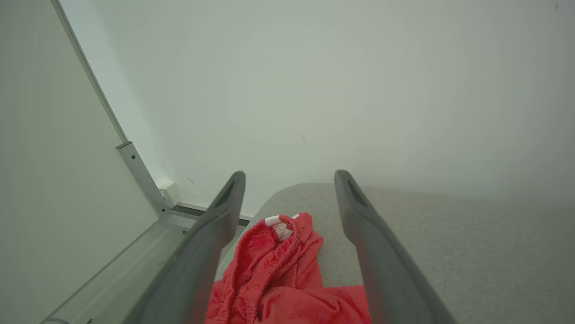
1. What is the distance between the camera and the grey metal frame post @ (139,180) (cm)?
74.3 cm
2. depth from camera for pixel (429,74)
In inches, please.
14.9 in
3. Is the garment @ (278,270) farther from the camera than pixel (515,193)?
no
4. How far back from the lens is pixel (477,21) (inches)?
12.6 in
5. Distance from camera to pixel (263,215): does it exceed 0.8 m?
no
